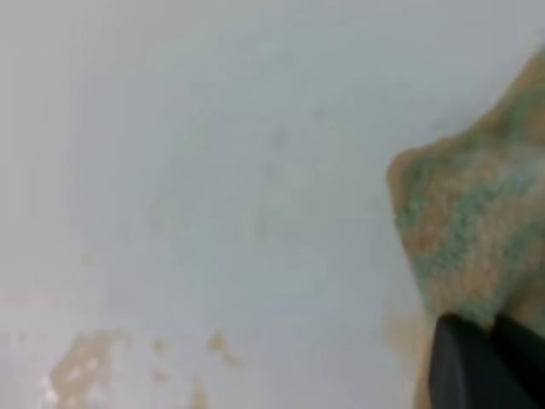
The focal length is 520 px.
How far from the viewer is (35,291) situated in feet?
0.55

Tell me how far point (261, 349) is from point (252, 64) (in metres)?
0.08

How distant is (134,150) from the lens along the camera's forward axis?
6.39 inches

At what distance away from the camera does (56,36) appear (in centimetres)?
17.2

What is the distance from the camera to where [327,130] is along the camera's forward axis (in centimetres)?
14.7

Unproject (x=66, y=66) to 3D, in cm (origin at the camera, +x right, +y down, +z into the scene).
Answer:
(-6.4, -5.0, 17.0)

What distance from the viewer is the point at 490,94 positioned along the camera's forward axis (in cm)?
13.6

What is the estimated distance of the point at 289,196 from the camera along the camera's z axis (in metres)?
0.15

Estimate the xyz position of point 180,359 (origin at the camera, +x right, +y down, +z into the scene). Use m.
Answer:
(-0.025, 0.041, 0.154)

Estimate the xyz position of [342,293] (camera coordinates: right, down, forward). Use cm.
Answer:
(2.2, 2.0, 14.4)

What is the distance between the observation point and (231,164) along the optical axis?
15.4cm

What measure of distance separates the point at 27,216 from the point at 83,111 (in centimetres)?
3.9

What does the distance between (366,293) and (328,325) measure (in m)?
0.01

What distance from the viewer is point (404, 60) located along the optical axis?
5.62 inches

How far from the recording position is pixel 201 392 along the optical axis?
152mm

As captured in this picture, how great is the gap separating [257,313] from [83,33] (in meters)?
0.11

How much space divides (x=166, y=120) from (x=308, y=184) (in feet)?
0.16

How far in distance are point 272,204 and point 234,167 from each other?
16mm
